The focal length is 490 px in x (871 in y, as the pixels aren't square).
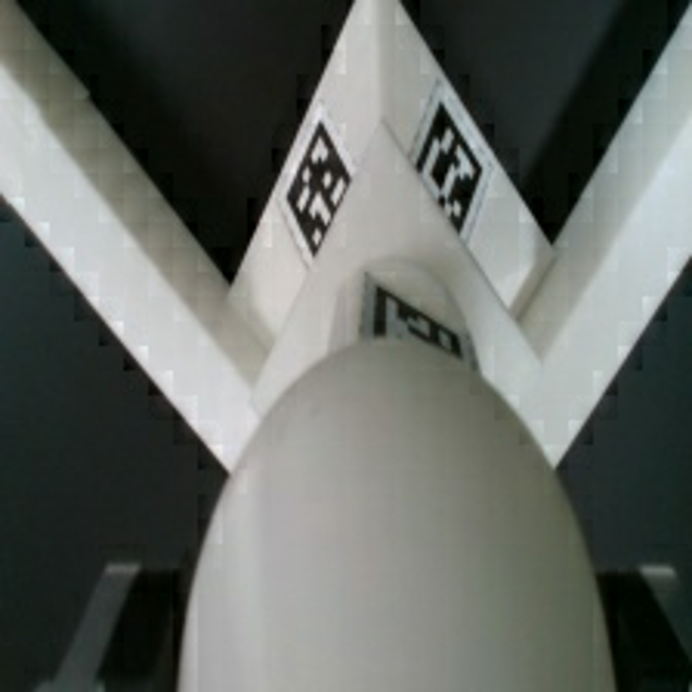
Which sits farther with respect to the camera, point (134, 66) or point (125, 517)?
point (125, 517)

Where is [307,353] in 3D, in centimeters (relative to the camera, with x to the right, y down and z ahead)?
(-1.2, 0.2, 13.0)

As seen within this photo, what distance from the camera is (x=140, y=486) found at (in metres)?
0.216

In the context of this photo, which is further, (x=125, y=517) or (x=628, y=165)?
(x=125, y=517)

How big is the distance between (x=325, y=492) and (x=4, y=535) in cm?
22.5

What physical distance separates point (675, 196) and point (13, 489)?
0.879 feet

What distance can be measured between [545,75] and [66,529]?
0.748 feet

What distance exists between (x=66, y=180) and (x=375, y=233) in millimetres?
105

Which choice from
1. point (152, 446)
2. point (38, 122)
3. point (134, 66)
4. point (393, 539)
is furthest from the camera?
point (152, 446)

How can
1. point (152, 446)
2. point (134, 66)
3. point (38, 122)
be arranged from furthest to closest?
point (152, 446) > point (134, 66) > point (38, 122)

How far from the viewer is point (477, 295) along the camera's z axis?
12.4 cm

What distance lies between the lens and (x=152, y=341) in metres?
0.168

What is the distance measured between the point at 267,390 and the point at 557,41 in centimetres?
12.1

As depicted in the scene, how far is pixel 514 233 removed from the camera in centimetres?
17.1

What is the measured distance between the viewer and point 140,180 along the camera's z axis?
0.594 feet

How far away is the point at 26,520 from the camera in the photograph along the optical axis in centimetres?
22.3

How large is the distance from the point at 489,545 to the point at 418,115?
4.30 inches

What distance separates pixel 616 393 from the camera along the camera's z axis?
0.197 m

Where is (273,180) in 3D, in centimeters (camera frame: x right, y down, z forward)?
(-2.9, -3.4, 18.5)

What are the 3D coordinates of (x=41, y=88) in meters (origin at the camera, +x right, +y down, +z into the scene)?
(-0.103, -0.047, 0.162)

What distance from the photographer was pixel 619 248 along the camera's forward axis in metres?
0.154

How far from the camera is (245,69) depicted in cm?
17.7

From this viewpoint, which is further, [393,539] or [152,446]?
[152,446]
